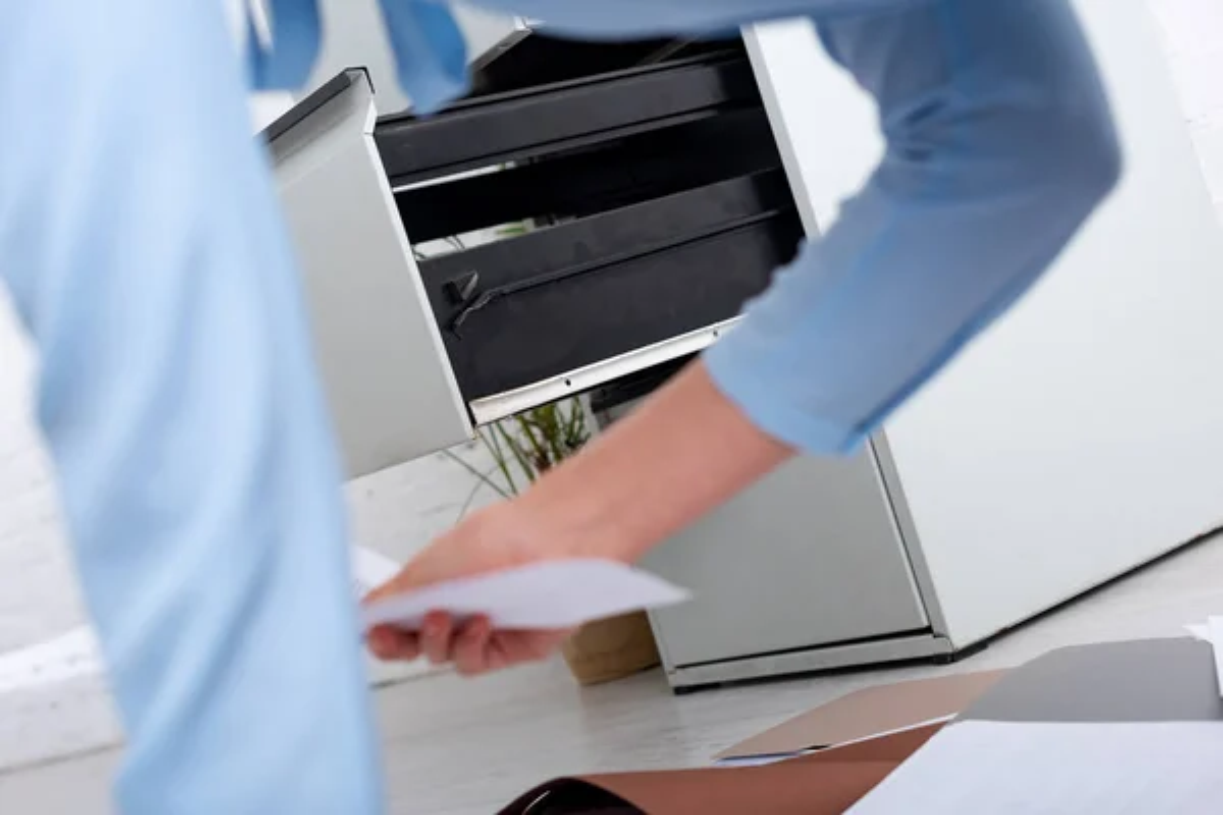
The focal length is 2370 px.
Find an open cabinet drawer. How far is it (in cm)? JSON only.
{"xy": [575, 259], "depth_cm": 210.7}
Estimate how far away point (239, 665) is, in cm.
100.4
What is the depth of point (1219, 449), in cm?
247.3
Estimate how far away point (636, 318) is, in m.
2.14
